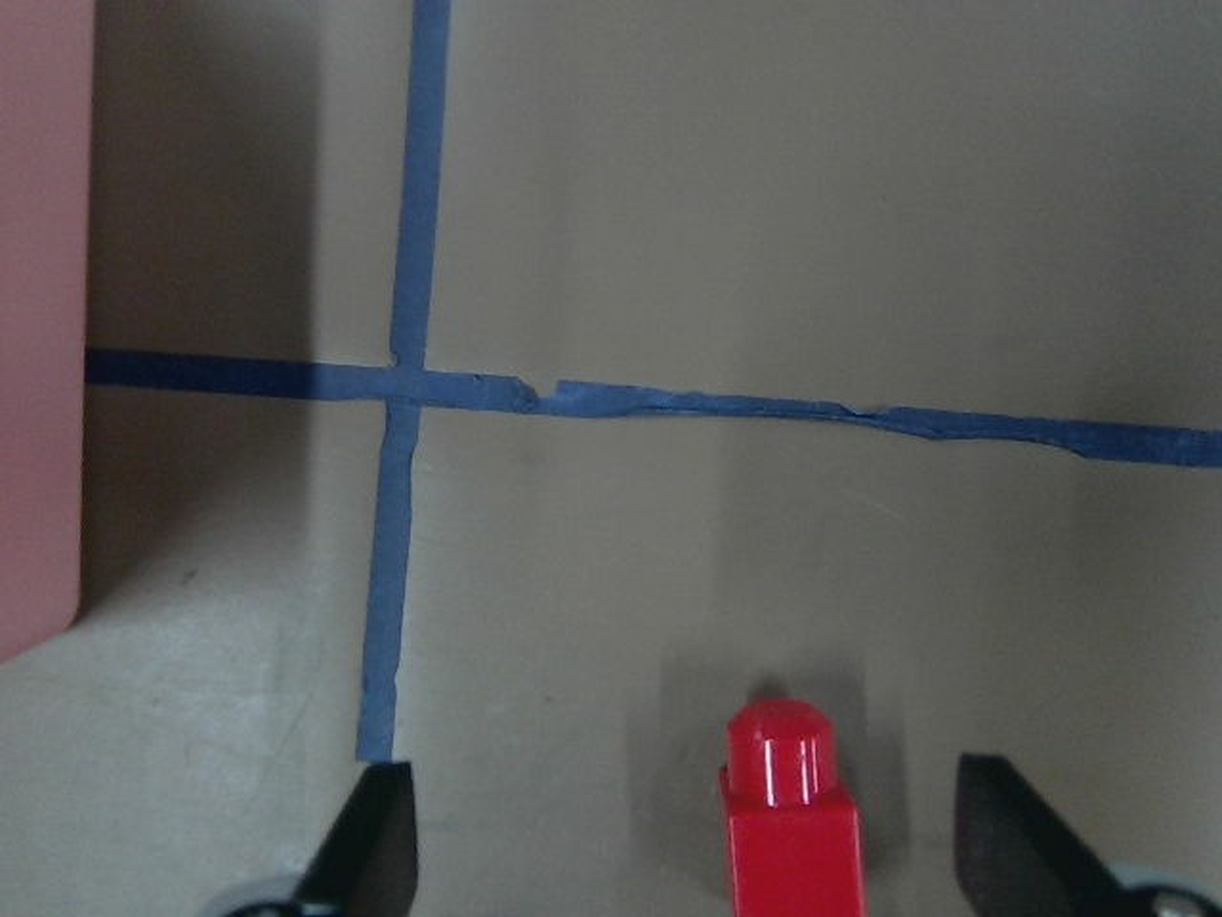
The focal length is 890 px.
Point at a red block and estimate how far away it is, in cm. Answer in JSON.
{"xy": [791, 816], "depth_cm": 20.9}
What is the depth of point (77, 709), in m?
0.25
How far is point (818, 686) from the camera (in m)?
0.24
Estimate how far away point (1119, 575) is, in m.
0.24
